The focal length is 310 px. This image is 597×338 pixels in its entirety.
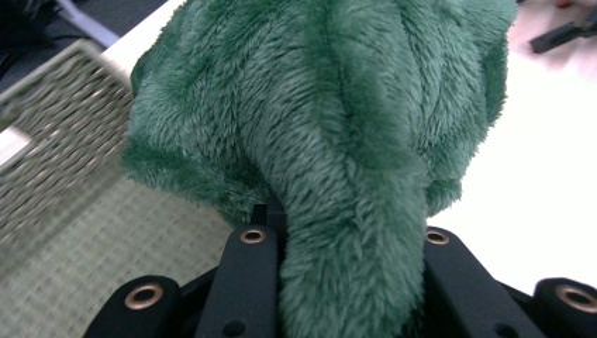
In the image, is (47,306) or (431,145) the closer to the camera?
(431,145)

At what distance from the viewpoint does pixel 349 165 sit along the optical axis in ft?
0.231

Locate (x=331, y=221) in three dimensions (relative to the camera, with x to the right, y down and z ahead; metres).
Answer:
(0.007, 0.012, 0.068)

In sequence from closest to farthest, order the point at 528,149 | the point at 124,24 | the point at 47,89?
1. the point at 47,89
2. the point at 528,149
3. the point at 124,24

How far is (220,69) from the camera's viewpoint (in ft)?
0.286

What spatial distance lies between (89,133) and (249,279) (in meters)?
0.310

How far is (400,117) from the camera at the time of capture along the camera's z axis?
0.250 feet

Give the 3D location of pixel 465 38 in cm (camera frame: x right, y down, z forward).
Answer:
(4.8, -3.8, 8.8)

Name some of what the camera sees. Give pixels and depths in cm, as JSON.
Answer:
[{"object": "plush toy", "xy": [338, 141], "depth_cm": 7.2}, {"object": "basket", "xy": [64, 233], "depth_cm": 29.9}]

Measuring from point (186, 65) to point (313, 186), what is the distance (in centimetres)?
5.4

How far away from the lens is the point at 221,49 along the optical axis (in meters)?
0.087

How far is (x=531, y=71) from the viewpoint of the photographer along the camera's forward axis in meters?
0.350

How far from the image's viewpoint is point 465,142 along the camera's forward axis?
0.310ft

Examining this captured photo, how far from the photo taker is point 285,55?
0.080 meters

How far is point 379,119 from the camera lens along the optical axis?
0.073 meters

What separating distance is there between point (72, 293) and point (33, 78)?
0.189 m

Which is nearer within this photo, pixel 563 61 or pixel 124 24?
pixel 563 61

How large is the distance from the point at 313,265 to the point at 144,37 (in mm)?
446
